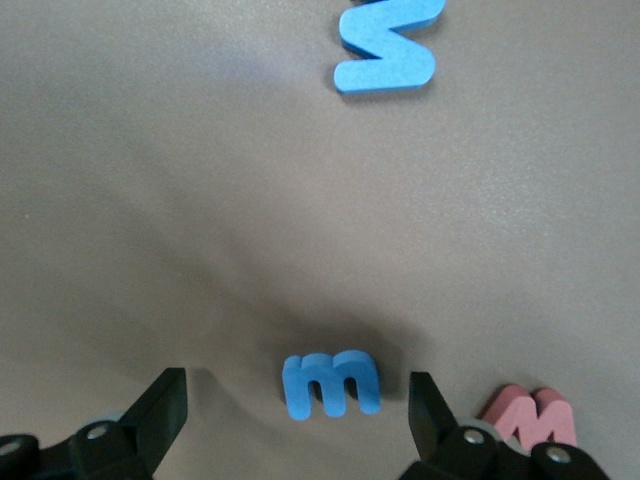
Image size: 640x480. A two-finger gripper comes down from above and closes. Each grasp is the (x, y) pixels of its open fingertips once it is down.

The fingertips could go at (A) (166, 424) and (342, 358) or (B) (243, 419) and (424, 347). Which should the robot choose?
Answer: B

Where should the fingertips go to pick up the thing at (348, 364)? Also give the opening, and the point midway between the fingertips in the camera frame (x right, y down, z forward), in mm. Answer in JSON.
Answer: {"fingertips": [[327, 328], [337, 432]], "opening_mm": 46, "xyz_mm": [4, 55, 153]}

